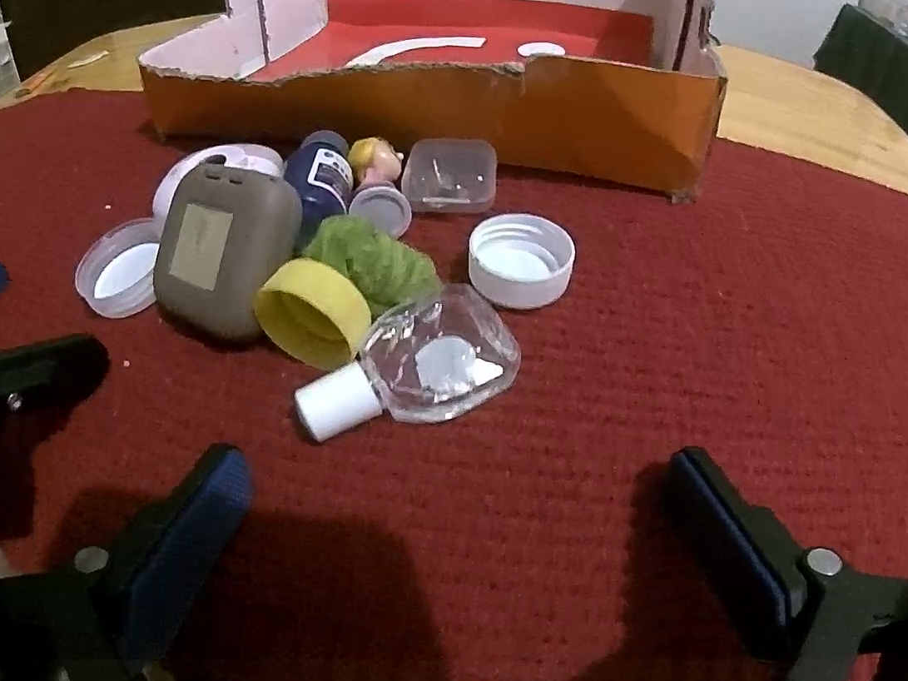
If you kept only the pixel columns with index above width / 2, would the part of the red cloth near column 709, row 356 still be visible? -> yes
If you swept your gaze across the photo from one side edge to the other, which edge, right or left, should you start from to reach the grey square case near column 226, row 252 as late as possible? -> right
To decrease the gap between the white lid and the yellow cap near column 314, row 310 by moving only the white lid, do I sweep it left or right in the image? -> left
